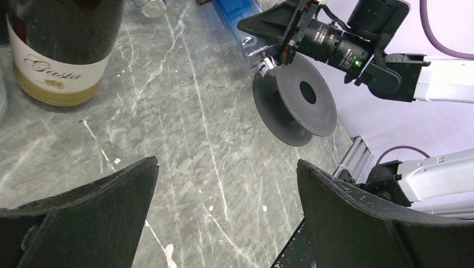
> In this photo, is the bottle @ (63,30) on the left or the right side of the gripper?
Left
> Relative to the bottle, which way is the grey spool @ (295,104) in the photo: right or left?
Right
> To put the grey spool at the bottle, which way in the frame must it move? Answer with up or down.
Up
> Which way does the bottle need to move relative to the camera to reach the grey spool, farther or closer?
Farther
